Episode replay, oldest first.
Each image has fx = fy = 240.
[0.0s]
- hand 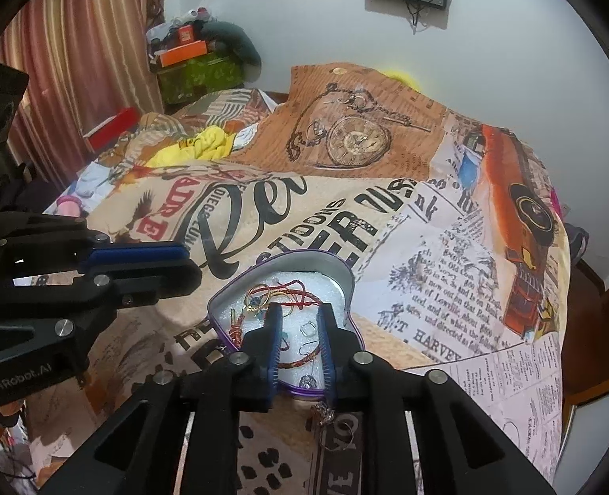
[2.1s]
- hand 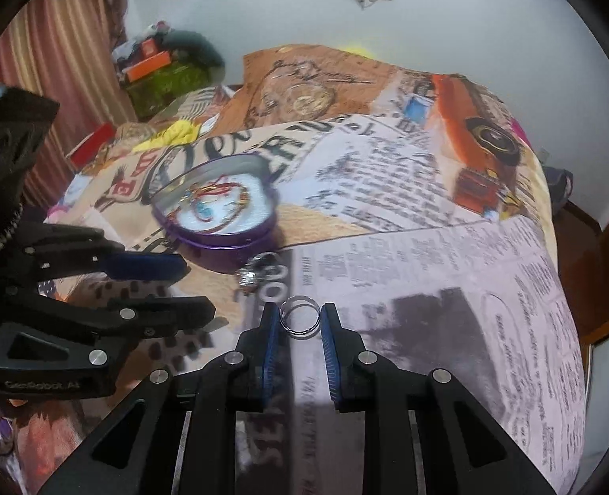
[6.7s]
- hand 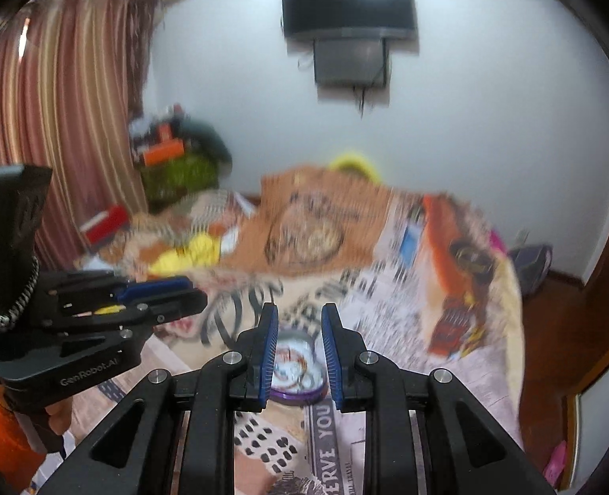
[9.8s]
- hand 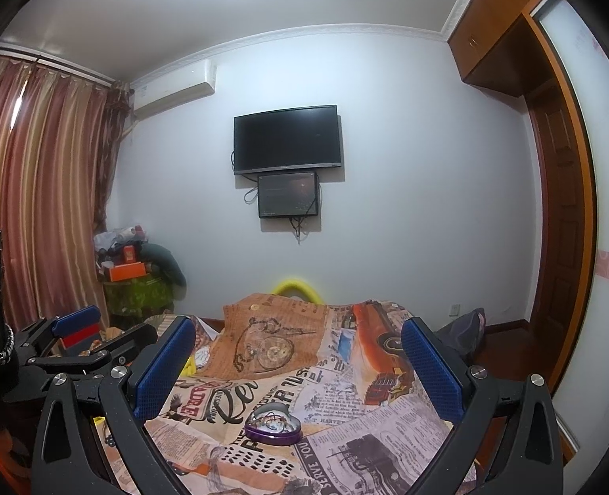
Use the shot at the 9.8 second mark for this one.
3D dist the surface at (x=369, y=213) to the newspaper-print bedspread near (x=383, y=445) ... 1410 millimetres
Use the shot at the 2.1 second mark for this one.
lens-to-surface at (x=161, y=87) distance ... 1060 millimetres
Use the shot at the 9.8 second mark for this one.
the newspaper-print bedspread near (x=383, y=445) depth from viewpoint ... 300 millimetres
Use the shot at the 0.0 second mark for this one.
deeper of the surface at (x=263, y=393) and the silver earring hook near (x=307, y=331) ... the silver earring hook near (x=307, y=331)
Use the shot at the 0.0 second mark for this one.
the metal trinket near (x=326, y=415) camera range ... 131 millimetres
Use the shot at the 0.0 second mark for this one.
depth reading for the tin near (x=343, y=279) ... 170 millimetres
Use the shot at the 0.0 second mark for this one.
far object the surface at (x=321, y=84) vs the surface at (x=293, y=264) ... the surface at (x=321, y=84)
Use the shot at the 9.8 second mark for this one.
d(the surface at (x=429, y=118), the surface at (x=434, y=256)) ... 986 millimetres
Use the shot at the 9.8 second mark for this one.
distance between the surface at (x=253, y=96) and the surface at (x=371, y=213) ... 1217 millimetres
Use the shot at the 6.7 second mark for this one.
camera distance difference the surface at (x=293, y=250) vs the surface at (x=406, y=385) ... 560 millimetres
